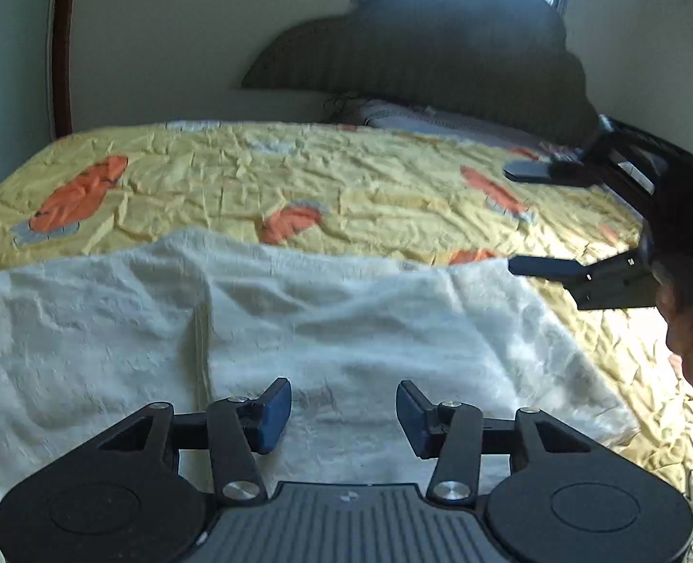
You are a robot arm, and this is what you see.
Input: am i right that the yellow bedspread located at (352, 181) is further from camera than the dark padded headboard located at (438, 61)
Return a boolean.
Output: False
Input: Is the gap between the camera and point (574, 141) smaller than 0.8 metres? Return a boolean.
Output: False
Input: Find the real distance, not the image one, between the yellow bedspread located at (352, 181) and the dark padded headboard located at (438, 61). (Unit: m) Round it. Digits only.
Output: 1.3
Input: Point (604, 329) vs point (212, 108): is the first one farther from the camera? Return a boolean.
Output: False
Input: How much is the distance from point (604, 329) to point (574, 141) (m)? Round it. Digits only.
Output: 2.1
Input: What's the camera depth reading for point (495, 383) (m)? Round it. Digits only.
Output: 0.2
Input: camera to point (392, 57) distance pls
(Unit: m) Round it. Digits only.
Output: 1.3
